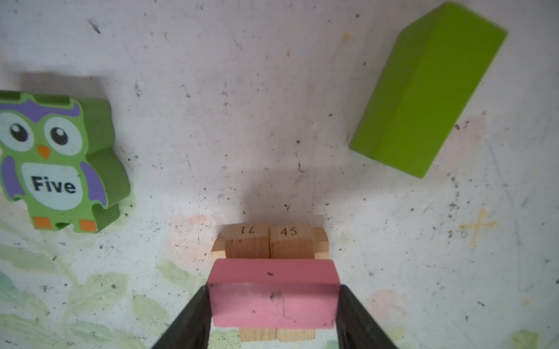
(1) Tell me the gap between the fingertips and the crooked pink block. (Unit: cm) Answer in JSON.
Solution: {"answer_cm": 0.7}
